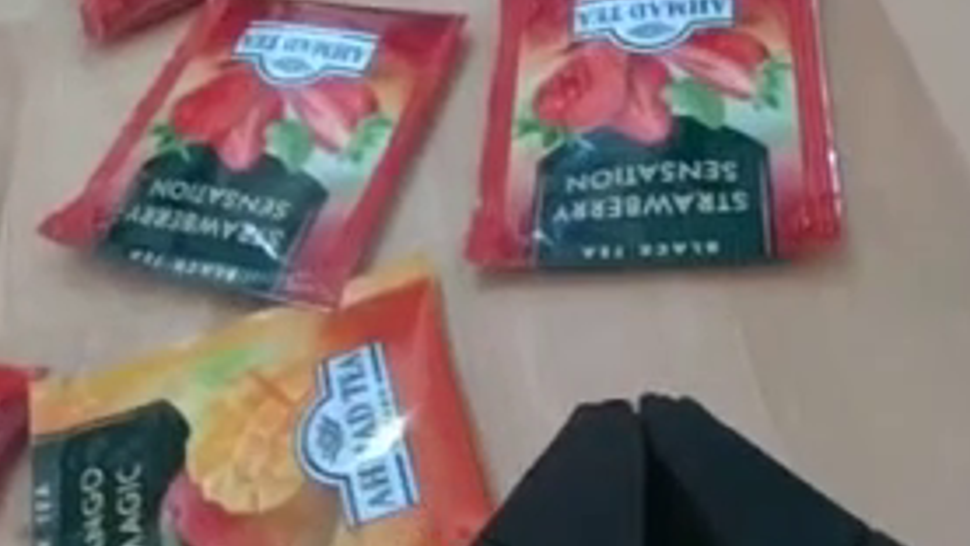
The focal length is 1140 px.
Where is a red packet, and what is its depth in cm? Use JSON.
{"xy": [656, 152], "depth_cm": 20.8}
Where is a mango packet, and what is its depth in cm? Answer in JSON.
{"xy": [257, 495], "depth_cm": 18.5}
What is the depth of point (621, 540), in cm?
7.5
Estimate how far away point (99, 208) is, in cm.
22.8
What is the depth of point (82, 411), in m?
0.202
